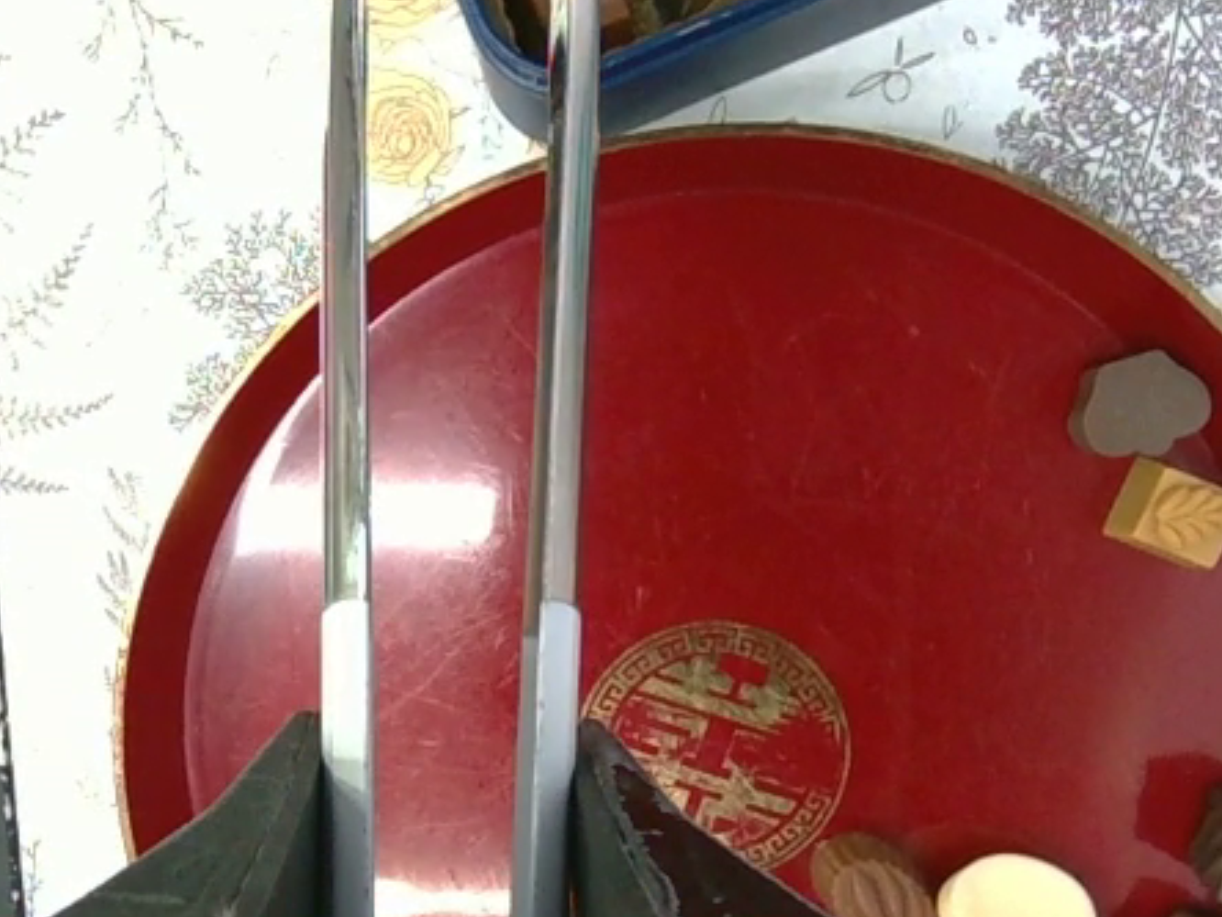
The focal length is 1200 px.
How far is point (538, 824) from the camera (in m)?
0.120
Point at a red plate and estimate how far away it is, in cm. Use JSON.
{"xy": [895, 659], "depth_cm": 30.0}
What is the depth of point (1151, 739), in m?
0.297
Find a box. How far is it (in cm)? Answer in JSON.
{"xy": [683, 61], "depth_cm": 25.4}
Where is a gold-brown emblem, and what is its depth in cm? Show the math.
Pixel: (716, 700)
Edges: (648, 639), (832, 817)
Size in the image = sqrt((832 - 648)^2 + (817 - 639)^2) = 256 px
Physical size: about 6.7 cm
Distance = focal length * physical size / size in the image = 1200 * 6.7 / 256 = 31.4 cm
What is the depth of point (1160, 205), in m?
0.280
